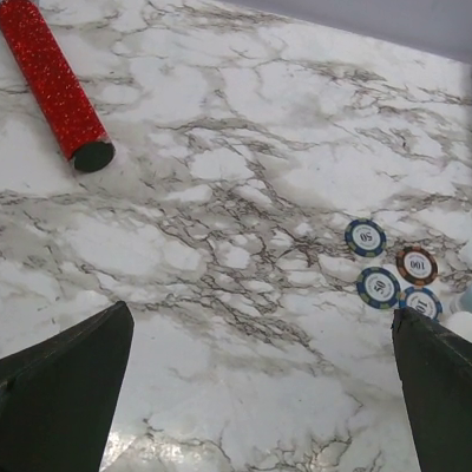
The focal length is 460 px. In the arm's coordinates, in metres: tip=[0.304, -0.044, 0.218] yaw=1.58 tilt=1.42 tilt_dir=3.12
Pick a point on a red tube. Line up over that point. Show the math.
Red tube: pixel (71, 116)
Going straight down, the gripper lands at: (211, 436)
Error right in the image ≈ -0.138 m
Error up in the image ≈ 0.239 m
Image right, in the arm's axes = (cos(yaw), sin(yaw)) = (cos(1.58), sin(1.58)) = (-0.009, 1.000)
Image up, in the arm's axes = (-sin(yaw), cos(yaw)) = (-1.000, -0.009)
Move = error right · image right + error up · image up = -0.138 · (-0.009, 1.000) + 0.239 · (-1.000, -0.009) = (-0.238, -0.140) m
Goal = tip + move = (0.304, -0.044) + (-0.238, -0.140) = (0.066, -0.184) m
Distance to move = √((-0.238)² + (-0.140)²) = 0.276 m
Lined up to begin with (within 0.02 m)? 0.276 ≥ 0.02, so no
